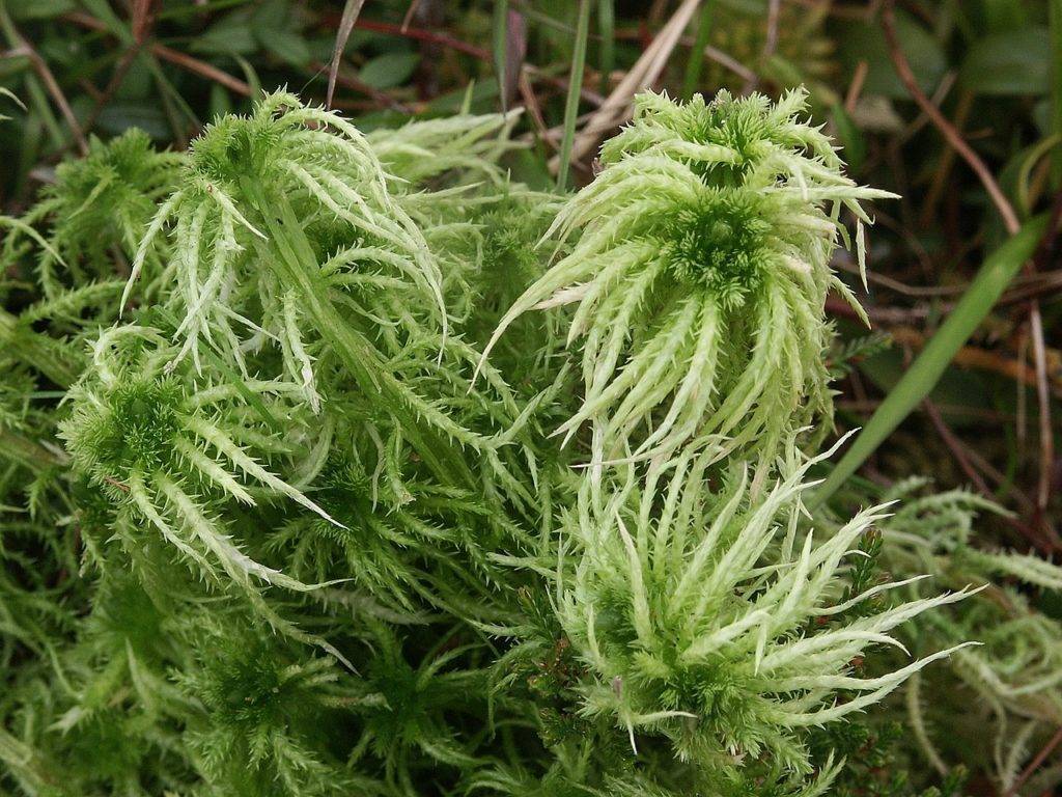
Planning a pinch grasp on the pale green moss head at 702,277: how wide is it in cm? approx. 2.4 cm
Between the pale green moss head at 702,277 and the green grass blade at 937,352, which is nearer the lens? the pale green moss head
